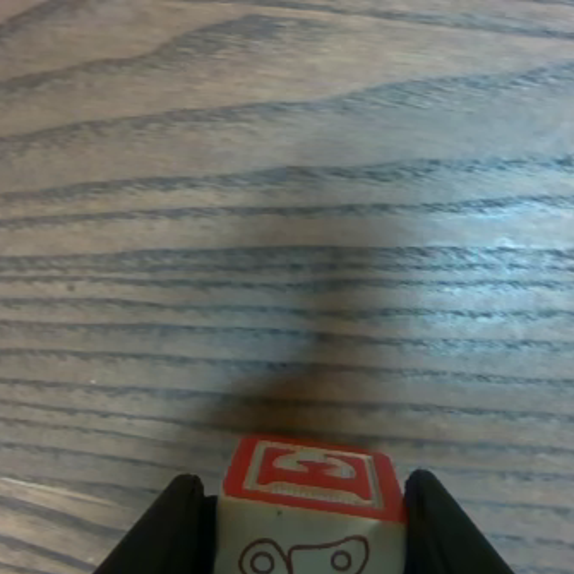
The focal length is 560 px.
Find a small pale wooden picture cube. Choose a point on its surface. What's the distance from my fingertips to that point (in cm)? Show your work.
Where the fingertips would meet: pixel (281, 506), depth ≈ 9.5 cm
Small pale wooden picture cube: pixel (310, 504), depth ≈ 8.1 cm
Forward = object depth − fingertip depth = 8.1 − 9.5 = -1.4 cm
Right of the fingertips ≈ 0.4 cm
Down from the fingertips ≈ -0.5 cm
Total distance = √(forward² + right² + down²) = √((-1.4)² + 0.4² + (-0.5)²) = 1.5 cm
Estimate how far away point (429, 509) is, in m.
0.077
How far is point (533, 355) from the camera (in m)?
0.121
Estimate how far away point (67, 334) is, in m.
0.135
